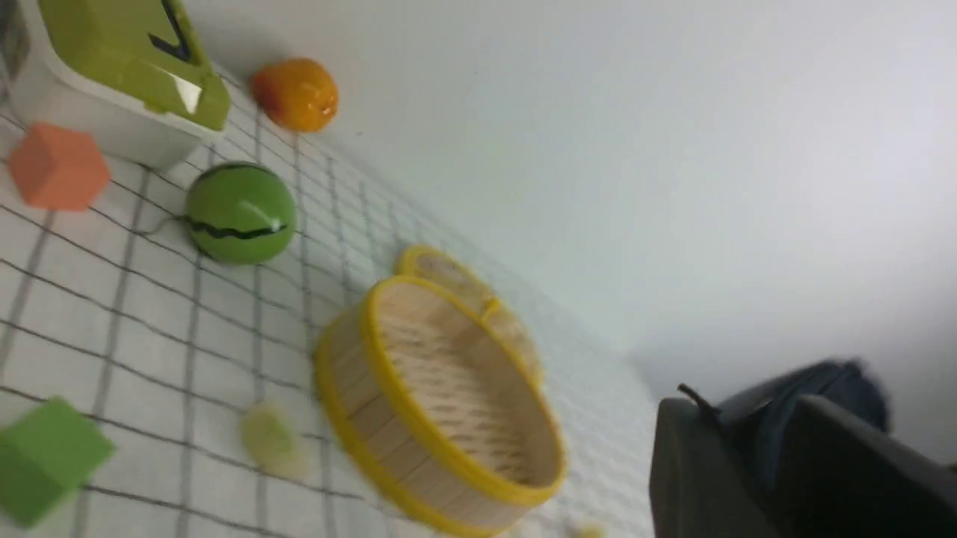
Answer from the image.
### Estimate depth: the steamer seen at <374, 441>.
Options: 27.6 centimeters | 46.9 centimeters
46.9 centimeters

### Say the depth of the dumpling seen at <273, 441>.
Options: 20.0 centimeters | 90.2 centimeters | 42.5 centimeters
42.5 centimeters

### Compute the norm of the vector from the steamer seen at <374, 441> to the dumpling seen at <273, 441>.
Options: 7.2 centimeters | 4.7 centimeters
7.2 centimeters

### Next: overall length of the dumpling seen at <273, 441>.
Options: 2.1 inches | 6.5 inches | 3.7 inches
2.1 inches

